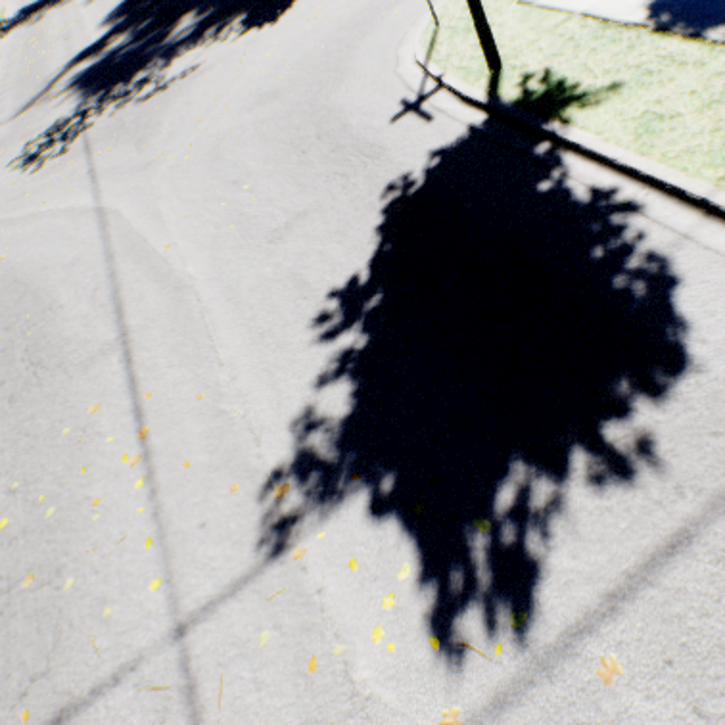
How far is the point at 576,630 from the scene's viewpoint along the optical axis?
364 centimetres

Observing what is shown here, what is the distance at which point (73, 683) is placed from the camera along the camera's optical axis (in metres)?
5.16

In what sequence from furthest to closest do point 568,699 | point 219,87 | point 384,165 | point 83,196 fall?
1. point 219,87
2. point 83,196
3. point 384,165
4. point 568,699

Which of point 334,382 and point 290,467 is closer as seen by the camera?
point 290,467

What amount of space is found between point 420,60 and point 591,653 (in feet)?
27.9

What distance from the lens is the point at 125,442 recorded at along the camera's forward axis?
21.9 ft

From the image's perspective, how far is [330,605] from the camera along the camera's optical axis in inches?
177

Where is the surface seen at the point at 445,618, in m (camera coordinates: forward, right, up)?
(4.06, 0.55, -1.57)

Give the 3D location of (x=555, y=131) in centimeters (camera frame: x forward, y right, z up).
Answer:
(643, 217, 261)

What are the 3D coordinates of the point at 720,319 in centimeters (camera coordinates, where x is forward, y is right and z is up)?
(429, 268, 32)

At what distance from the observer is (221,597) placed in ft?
16.3

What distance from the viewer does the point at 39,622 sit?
18.8 feet

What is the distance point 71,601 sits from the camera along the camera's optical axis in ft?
18.6

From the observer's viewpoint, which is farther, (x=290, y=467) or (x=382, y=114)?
(x=382, y=114)

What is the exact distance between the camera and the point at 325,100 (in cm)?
996

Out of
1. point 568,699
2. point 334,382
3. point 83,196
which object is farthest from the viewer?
point 83,196

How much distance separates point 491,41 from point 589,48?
1300 mm

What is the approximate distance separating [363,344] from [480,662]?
116 inches

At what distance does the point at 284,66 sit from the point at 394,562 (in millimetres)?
10612

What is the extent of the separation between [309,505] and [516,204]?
3.57m

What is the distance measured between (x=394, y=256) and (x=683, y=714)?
4.66 metres

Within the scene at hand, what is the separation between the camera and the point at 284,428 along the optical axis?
5.73 m
